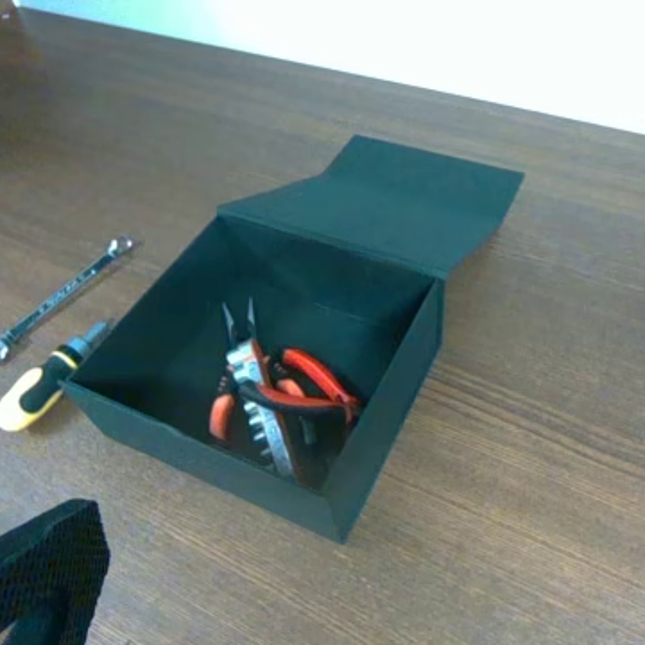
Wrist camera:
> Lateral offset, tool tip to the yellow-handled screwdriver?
Left by 26.8 cm
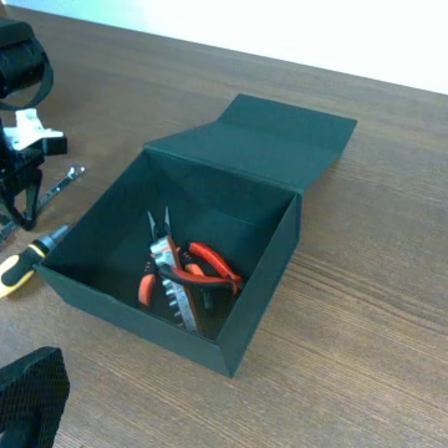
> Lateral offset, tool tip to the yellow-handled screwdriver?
Left by 27.2 cm
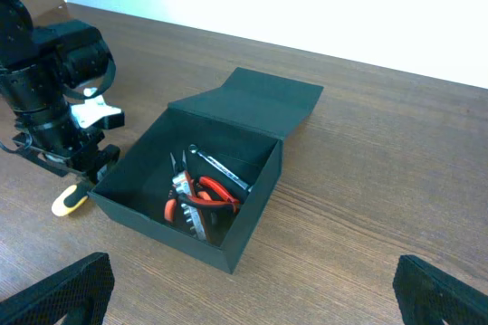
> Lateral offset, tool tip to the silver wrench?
Left by 10.6 cm
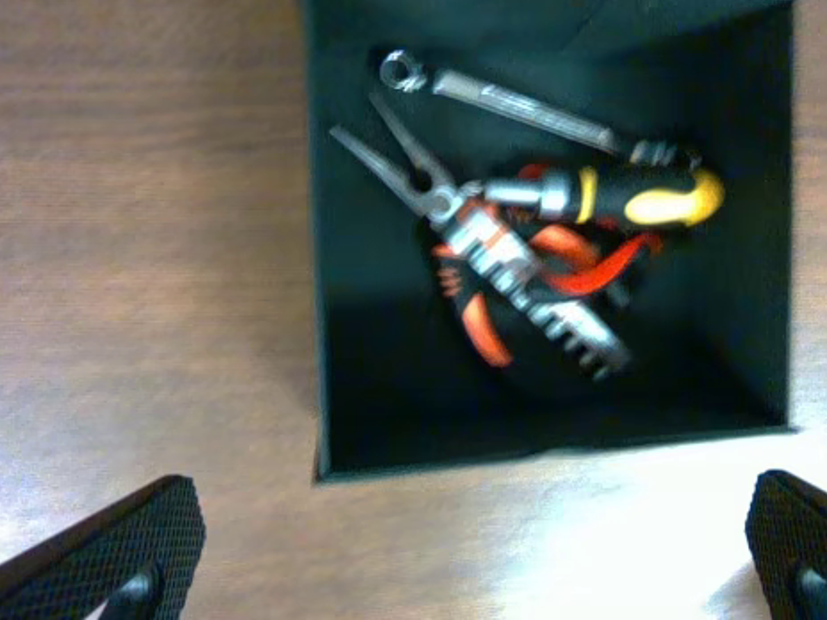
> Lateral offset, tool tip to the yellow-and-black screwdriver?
Right by 6.9 cm
